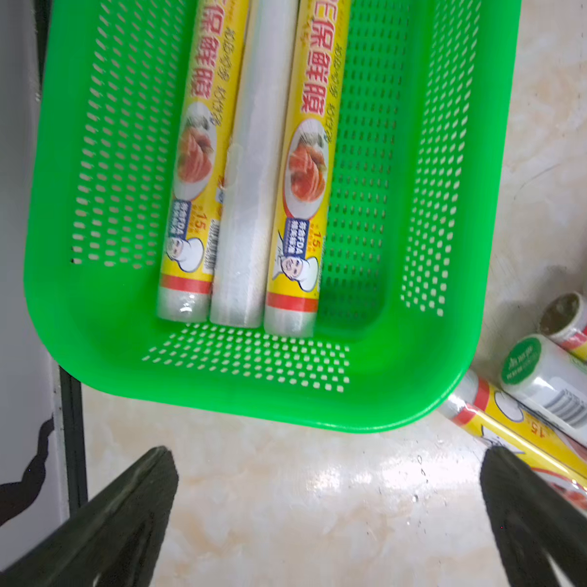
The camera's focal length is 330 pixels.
Q1. What's the z-distance of the basket at column 358, row 413 from the camera?
A. 668 mm
B. 185 mm
C. 351 mm
D. 1269 mm
A1. B. 185 mm

Q2. distance left right from fingers to the basket at column 358, row 413? Roughly is fine.
A2. 20 mm to the right

